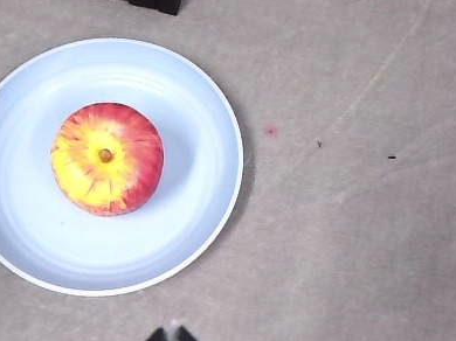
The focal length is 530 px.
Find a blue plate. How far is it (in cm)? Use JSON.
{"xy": [66, 249], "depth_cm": 38.0}
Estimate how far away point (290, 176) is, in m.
0.391
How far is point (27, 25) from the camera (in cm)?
43.9
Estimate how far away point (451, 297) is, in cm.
36.0
